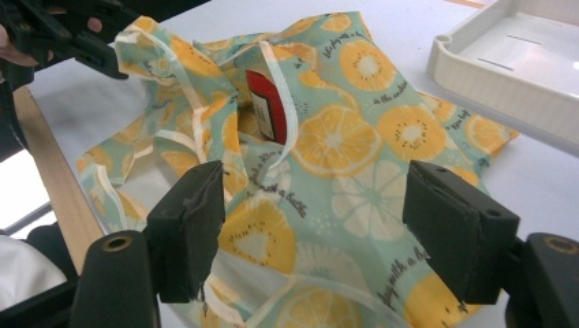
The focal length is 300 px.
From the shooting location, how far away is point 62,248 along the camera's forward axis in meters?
0.274

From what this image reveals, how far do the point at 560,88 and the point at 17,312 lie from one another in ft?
1.289

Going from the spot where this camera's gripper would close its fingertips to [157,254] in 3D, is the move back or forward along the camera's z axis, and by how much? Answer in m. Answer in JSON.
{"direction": "back", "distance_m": 0.046}

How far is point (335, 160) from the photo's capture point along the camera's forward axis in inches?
7.25

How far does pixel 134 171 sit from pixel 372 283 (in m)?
0.225

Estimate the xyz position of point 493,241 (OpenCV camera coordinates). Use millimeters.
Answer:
(47, 18, 67)

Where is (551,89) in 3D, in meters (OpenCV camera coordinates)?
(0.200, -0.057, 0.224)

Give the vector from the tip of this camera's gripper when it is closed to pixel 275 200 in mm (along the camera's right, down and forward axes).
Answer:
(-17, 13, 64)

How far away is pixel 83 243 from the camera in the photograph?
0.773 ft

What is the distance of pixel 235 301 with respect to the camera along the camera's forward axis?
0.191 meters

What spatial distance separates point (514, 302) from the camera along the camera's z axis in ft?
0.215

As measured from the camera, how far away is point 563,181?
22.1cm

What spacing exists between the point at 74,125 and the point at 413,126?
0.349 metres

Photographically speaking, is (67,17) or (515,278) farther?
(67,17)

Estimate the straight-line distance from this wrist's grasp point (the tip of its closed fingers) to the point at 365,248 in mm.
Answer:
69

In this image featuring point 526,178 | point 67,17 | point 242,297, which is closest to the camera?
point 242,297

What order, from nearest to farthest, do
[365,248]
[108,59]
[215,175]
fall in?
[215,175], [365,248], [108,59]

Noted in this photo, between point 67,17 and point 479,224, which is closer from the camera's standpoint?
point 479,224

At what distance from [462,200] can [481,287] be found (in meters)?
0.021

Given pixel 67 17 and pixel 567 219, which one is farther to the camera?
pixel 67 17

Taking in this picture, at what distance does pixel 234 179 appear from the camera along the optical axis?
19.3 cm

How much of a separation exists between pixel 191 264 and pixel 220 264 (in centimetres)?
14.7

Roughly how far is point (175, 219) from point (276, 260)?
12.3 cm

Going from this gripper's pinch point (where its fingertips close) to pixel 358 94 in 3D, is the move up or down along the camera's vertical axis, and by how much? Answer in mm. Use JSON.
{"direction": "up", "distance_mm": 59}

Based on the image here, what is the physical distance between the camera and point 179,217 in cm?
6.7

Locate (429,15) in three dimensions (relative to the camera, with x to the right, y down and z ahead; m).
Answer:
(0.190, -0.200, 0.396)

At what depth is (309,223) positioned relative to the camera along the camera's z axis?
17.0 centimetres
